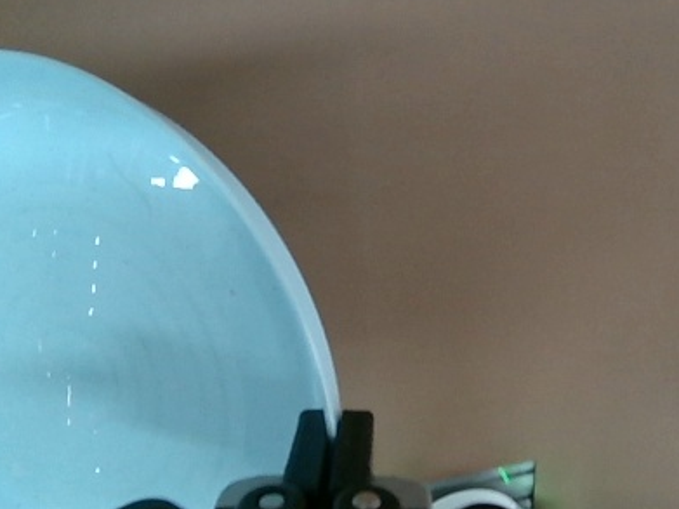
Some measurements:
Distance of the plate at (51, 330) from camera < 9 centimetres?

No.

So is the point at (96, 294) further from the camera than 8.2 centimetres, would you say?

Yes.

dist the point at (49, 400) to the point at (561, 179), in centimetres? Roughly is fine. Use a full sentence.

Between the point at (49, 400) and the point at (561, 179), the distance is 50 centimetres.

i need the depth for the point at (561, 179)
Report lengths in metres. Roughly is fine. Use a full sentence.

The point at (561, 179) lies at roughly 0.60 metres from the camera.

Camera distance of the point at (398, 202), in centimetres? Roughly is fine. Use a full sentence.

The z-distance from the camera to the point at (398, 202) is 59 centimetres.

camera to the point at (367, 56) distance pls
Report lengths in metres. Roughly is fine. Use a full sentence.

Seen from the camera, the point at (367, 56) lies at a depth of 0.53 metres.

